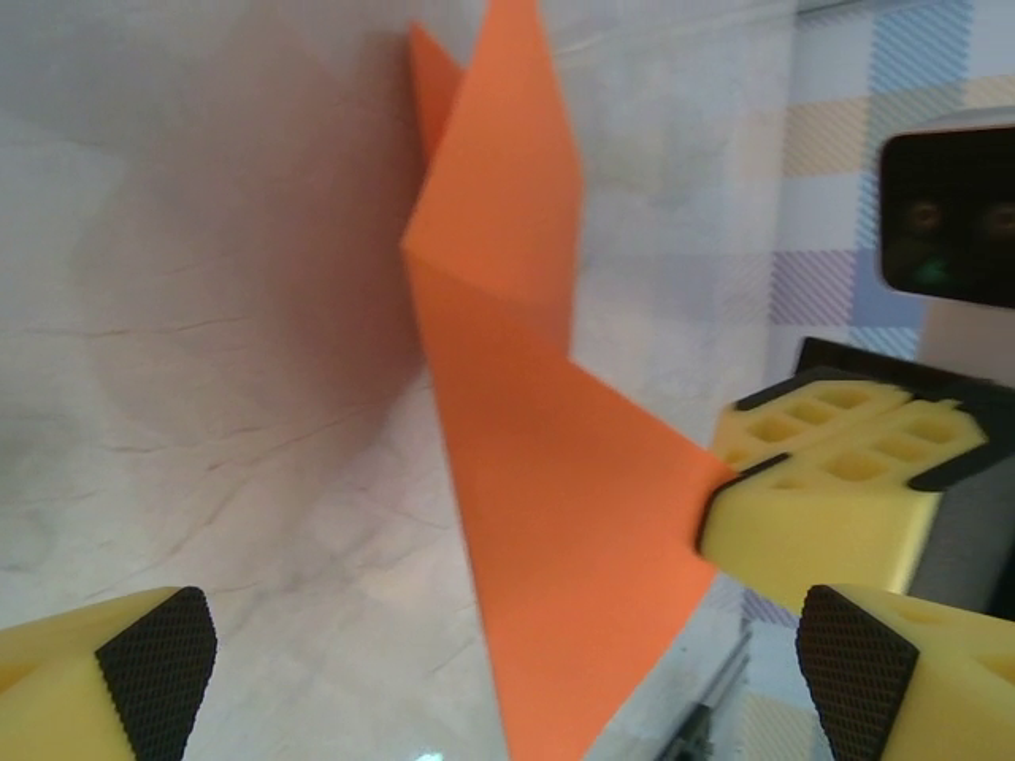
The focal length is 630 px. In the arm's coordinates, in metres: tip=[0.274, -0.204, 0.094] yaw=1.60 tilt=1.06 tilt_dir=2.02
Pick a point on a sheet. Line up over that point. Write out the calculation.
Sheet: at (540, 478)
Going straight down, the gripper lands at: (188, 527)
Gap right in the picture ≈ 0.020 m
Gap up in the picture ≈ 0.016 m
Picture right, in the arm's axes = (cos(yaw), sin(yaw)) = (cos(1.60), sin(1.60)) = (-0.029, 1.000)
Picture up, in the arm's axes = (-sin(yaw), cos(yaw)) = (-1.000, -0.029)
Move = gap right × picture right + gap up × picture up = 0.020 × (-0.029, 1.000) + 0.016 × (-1.000, -0.029) = (-0.017, 0.020) m
Goal = tip + move = (0.274, -0.204) + (-0.017, 0.020) = (0.257, -0.184) m
Distance to move = √((-0.017)² + 0.020²) = 0.026 m
Lined up before moving (within 0.02 m)? 0.026 ≥ 0.02, so no
